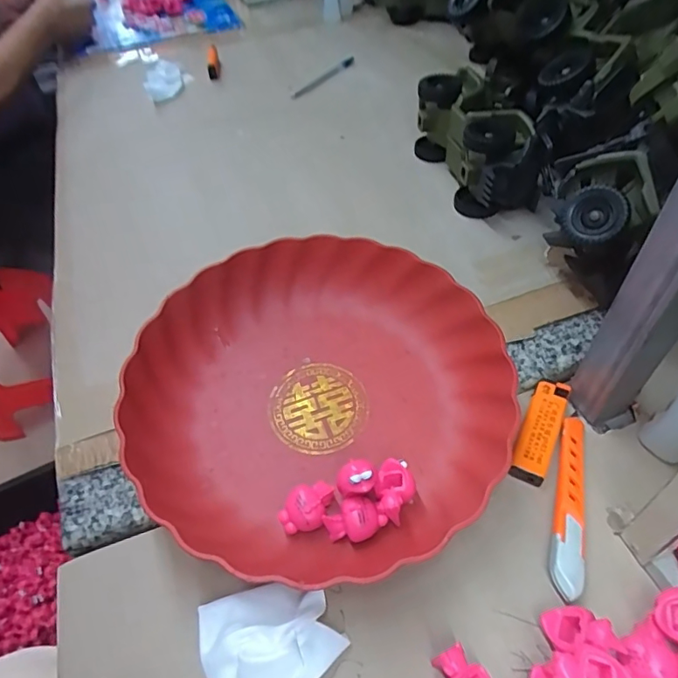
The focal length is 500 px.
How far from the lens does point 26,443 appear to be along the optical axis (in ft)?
4.93

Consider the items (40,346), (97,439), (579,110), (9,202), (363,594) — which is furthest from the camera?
(40,346)

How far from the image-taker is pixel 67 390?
1.248ft

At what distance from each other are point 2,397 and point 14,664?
883 millimetres

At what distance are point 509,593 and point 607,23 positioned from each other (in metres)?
0.49

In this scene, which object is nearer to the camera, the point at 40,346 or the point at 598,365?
the point at 598,365

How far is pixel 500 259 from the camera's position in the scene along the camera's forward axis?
457mm

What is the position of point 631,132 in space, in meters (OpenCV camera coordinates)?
(0.226, -0.160, 0.390)

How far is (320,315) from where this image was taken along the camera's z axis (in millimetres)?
415

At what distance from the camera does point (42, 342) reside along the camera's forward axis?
1.38 meters

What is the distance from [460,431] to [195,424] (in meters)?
0.18

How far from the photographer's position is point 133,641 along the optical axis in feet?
0.92

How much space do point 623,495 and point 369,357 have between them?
19.2 cm

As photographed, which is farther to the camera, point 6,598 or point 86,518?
point 6,598

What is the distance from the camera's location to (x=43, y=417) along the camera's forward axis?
3.784 ft

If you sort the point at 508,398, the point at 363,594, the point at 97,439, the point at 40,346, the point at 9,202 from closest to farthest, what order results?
the point at 363,594
the point at 508,398
the point at 97,439
the point at 9,202
the point at 40,346

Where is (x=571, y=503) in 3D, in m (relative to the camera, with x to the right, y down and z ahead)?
(0.143, 0.101, 0.310)

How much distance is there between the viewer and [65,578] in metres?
0.30

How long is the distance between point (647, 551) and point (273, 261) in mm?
311

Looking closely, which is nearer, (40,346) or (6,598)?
(6,598)

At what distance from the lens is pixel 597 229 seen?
373mm

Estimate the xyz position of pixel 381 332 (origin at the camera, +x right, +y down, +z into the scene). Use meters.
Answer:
(0.033, -0.005, 0.399)

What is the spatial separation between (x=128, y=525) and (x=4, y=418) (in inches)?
40.62
